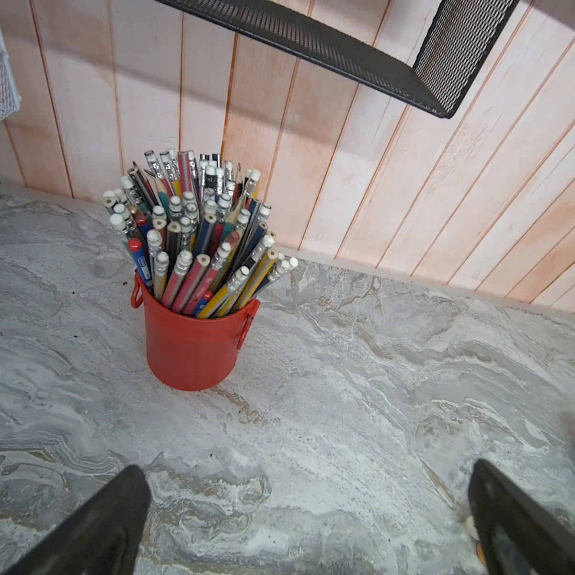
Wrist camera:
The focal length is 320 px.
Depth-wise, along the approach, the red pencil cup lies in front of the fingers by 15.0 cm.
With respect to the fingers, the red pencil cup is located on the left.
